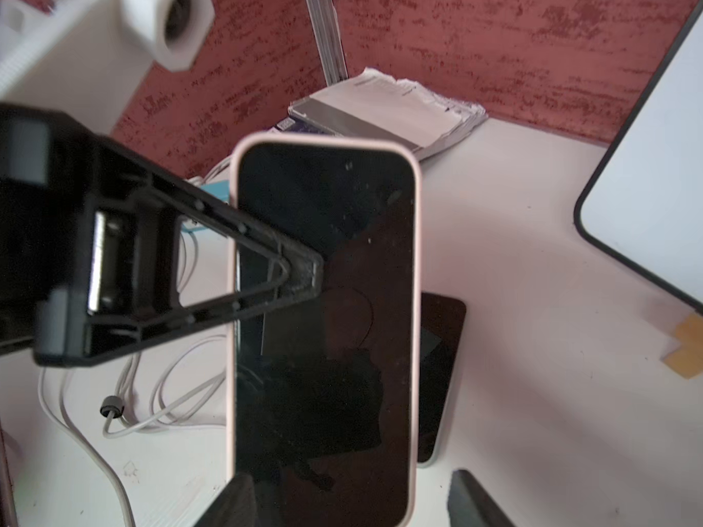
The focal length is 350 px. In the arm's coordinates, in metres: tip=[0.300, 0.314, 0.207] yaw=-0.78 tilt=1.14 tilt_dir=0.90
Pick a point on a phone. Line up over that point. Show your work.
Phone: pixel (323, 360)
Where the gripper would land: (381, 523)
Error right in the picture ≈ -0.012 m
Error up in the picture ≈ 0.047 m
Picture right, in the arm's axes = (cos(yaw), sin(yaw)) = (cos(-0.78), sin(-0.78)) = (0.711, -0.703)
Picture up, in the arm's axes = (-sin(yaw), cos(yaw)) = (0.703, 0.711)
Move = error right × picture right + error up × picture up = -0.012 × (0.711, -0.703) + 0.047 × (0.703, 0.711) = (0.025, 0.042) m
New position = tip + move = (0.300, 0.314) + (0.025, 0.042) = (0.325, 0.356) m
Length of the move = √(0.025² + 0.042²) = 0.049 m
Lined up already (within 0.02 m)? 0.049 ≥ 0.02, so no
